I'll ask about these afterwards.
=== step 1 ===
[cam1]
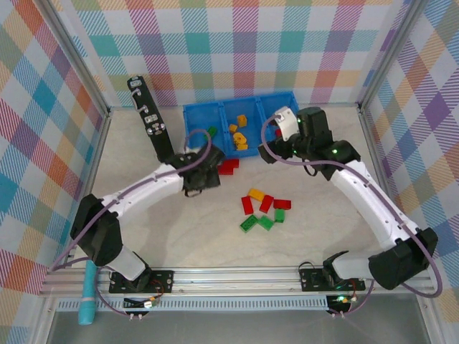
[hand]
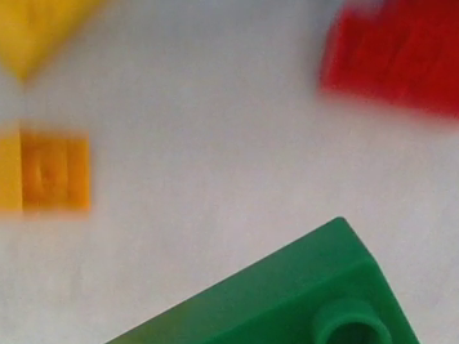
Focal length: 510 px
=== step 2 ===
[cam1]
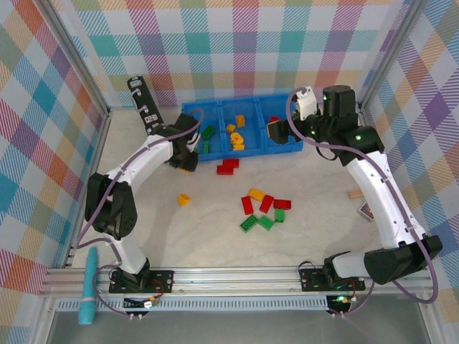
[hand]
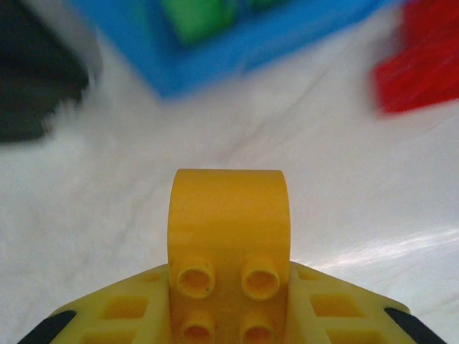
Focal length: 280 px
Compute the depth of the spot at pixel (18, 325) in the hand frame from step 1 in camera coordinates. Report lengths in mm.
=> 199
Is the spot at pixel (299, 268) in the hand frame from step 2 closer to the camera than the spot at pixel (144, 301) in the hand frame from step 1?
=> yes
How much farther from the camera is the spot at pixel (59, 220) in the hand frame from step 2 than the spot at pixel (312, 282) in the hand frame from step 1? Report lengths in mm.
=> 145
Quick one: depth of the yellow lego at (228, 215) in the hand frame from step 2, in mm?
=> 71
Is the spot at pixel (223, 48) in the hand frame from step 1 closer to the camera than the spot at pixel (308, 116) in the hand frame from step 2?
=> no
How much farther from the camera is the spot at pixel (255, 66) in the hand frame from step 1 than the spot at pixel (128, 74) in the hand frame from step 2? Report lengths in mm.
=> 31
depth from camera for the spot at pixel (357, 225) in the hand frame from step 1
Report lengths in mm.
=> 220
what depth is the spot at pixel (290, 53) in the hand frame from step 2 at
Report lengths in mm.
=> 178
